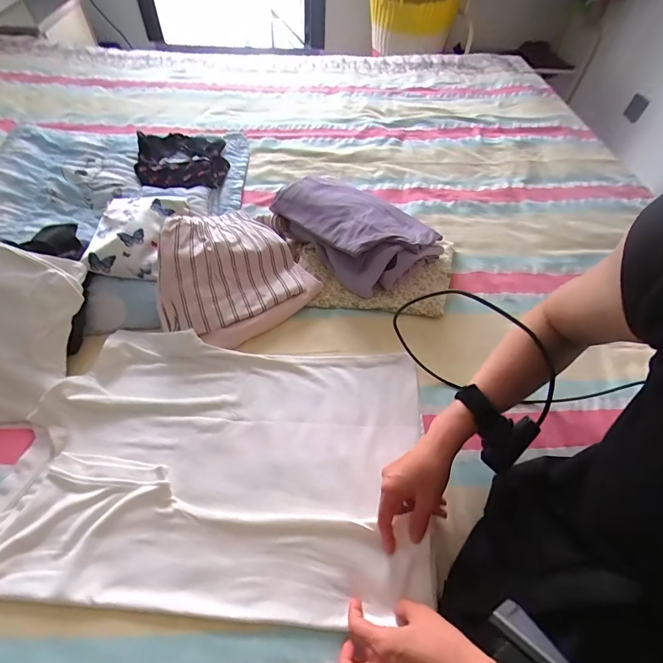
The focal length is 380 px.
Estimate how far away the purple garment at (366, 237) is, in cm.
72.3
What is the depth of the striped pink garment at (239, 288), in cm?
65.3
